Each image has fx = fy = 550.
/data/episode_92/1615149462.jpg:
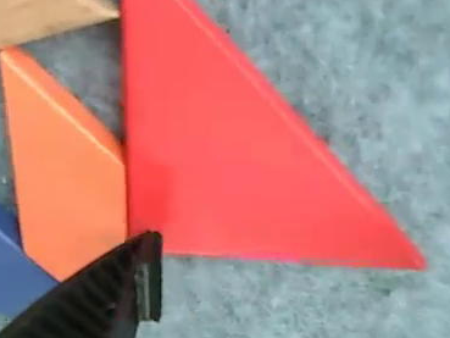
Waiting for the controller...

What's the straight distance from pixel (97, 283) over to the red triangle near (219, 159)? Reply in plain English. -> I'd say 3.7 centimeters.
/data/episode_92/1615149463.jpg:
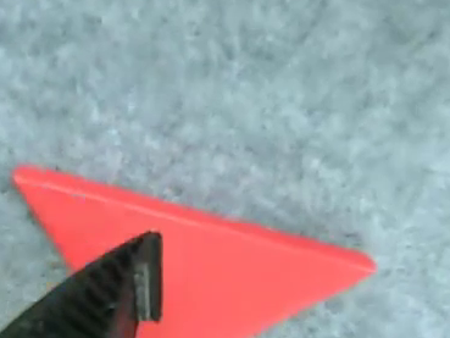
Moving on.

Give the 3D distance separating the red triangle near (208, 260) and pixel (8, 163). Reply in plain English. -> approx 5.7 centimeters
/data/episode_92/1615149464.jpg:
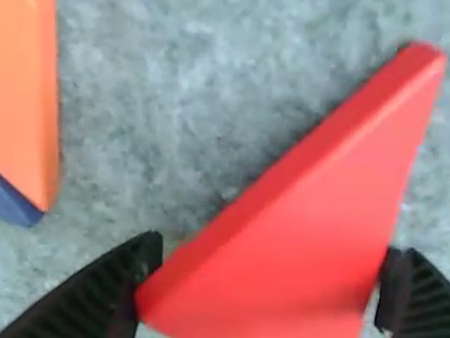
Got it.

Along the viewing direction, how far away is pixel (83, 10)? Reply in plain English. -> 10.1 centimeters or so.
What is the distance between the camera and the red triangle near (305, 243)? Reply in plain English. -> 10.5 centimeters from the camera.
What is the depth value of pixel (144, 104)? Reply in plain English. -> It's roughly 10.9 centimeters from the lens.
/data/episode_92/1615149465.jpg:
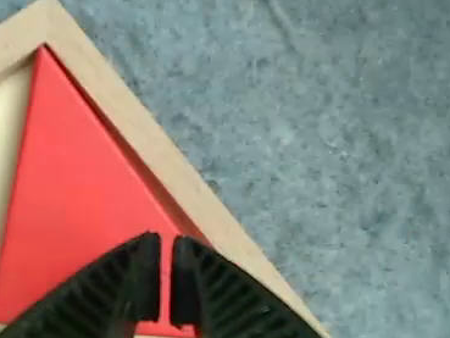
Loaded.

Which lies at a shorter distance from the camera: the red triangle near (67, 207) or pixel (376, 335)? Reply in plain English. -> That would be the red triangle near (67, 207).
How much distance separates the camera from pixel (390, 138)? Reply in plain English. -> About 18.2 centimeters from the camera.
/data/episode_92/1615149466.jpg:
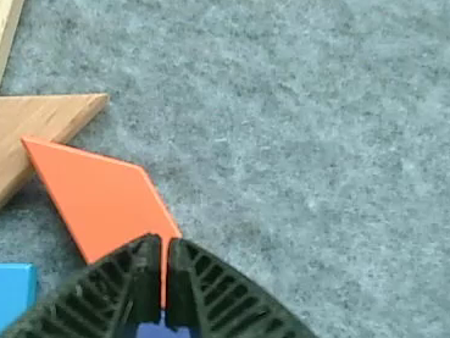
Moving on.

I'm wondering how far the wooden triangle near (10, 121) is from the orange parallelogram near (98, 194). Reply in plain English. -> 3.6 centimeters or so.
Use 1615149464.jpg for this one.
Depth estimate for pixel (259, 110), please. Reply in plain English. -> Maybe 10.6 centimeters.
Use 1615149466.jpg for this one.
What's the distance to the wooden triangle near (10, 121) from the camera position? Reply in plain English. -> Roughly 15.7 centimeters from the viewpoint.
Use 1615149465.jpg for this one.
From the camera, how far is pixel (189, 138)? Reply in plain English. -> It's 16.0 centimeters away.
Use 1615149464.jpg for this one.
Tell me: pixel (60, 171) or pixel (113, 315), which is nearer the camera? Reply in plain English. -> Going with pixel (113, 315).
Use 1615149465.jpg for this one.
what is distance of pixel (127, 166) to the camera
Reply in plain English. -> Roughly 14.3 centimeters from the viewpoint.
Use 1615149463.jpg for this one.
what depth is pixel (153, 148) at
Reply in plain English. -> Estimated at 14.2 centimeters.
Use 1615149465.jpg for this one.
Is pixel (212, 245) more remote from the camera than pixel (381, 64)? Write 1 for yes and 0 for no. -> 0
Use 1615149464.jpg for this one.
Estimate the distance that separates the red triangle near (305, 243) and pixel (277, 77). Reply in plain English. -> The distance is about 3.2 centimeters.
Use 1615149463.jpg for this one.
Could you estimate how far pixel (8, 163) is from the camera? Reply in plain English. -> It's about 13.9 centimeters away.
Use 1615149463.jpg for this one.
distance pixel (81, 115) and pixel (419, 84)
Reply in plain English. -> Just about 8.8 centimeters.
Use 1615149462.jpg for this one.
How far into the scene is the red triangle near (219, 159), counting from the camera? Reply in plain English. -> I'd say 12.0 centimeters.
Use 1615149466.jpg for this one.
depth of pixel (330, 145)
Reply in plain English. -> Its depth is about 17.5 centimeters.
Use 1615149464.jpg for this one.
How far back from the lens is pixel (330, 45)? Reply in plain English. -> Looks like 9.8 centimeters.
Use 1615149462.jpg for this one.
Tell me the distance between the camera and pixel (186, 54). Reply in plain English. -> Close to 10.9 centimeters.
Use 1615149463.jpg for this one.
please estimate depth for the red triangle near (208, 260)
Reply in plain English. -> Depth: 14.4 centimeters.
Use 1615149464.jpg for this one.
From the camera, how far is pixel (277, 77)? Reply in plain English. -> Close to 10.3 centimeters.
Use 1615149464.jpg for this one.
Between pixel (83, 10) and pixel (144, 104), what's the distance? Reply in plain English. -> 2.1 centimeters
